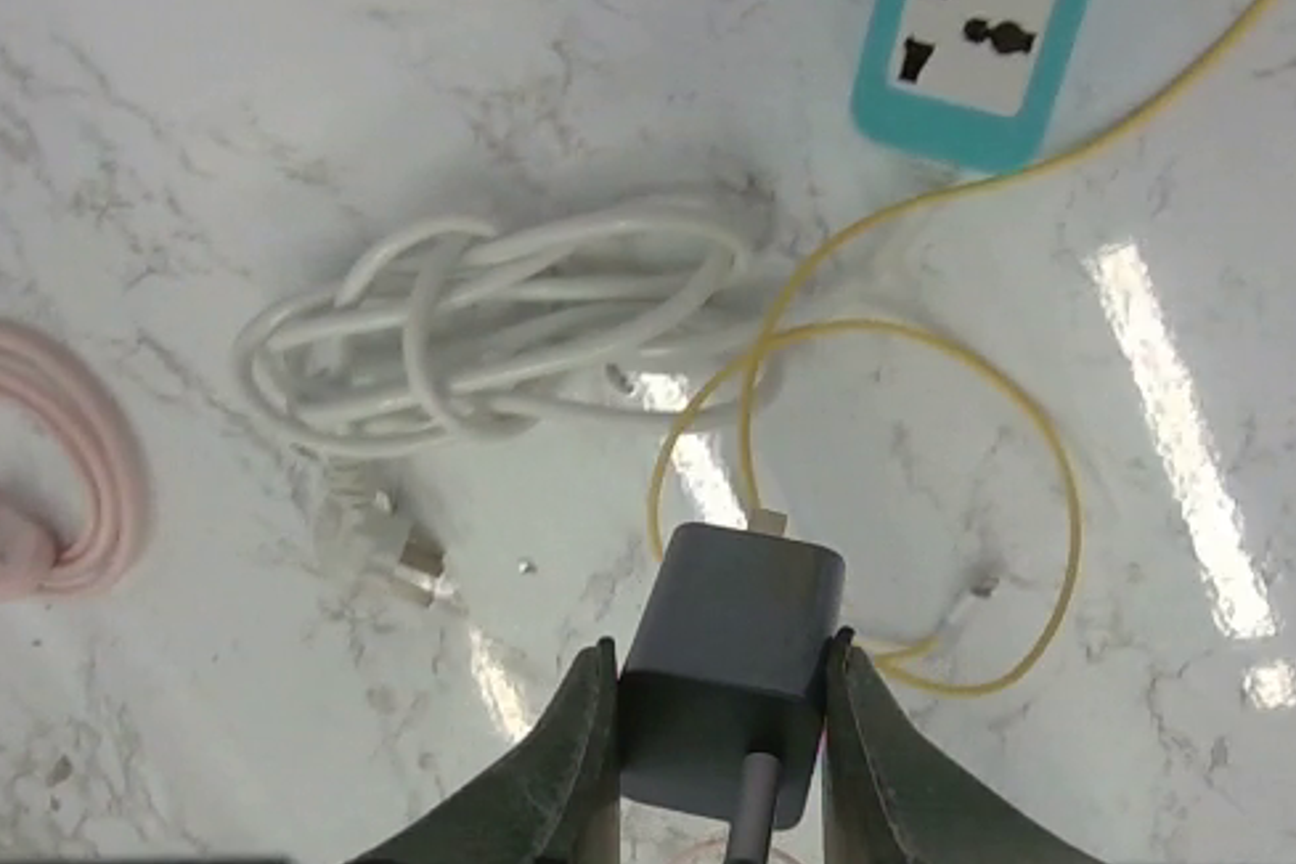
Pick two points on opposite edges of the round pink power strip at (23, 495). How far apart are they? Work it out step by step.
Physical size ≈ 10.4 cm
Endpoints: (23, 327), (23, 594)
Size in pixels = 594 − 327 = 267 px
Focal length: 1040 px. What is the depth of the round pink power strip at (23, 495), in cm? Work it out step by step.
Depth = focal length × physical size ÷ size in pixels = 1040 × 10.4 ÷ 267 = 40.5 cm
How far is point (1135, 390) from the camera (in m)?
0.297
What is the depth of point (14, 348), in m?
0.389
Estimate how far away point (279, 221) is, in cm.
34.5
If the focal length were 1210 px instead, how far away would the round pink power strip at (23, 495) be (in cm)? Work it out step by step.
Depth = focal length × physical size ÷ size in pixels = 1210 × 10.4 ÷ 267 = 47.1 cm
